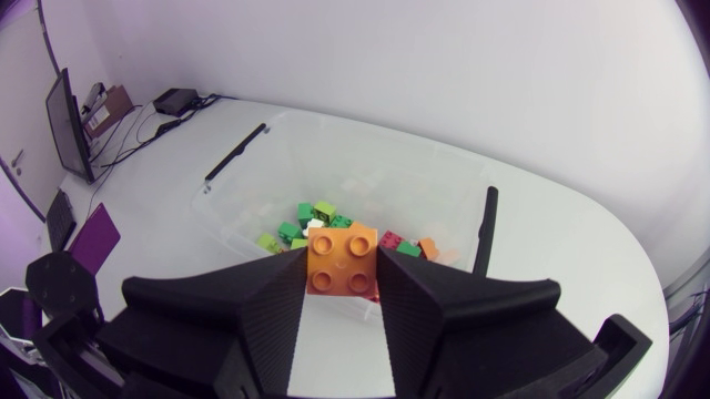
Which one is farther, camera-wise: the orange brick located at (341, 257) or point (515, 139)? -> point (515, 139)
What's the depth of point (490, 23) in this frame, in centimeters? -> ~31.0 centimeters
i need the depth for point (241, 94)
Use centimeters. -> ~75.2 centimeters
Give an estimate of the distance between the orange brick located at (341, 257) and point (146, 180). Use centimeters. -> ~70.6 centimeters
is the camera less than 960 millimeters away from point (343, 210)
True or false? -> true
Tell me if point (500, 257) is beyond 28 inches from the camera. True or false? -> false
